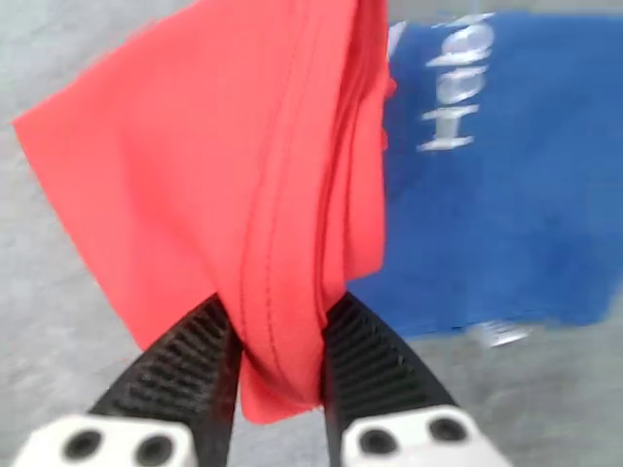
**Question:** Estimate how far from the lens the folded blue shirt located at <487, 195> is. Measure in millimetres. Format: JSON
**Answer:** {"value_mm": 199}

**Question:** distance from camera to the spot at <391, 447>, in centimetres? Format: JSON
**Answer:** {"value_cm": 7.4}

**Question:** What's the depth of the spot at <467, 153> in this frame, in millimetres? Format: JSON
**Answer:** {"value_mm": 197}

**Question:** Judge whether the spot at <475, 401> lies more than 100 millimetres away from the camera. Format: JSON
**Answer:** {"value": true}

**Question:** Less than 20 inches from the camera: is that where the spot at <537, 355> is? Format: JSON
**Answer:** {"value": true}

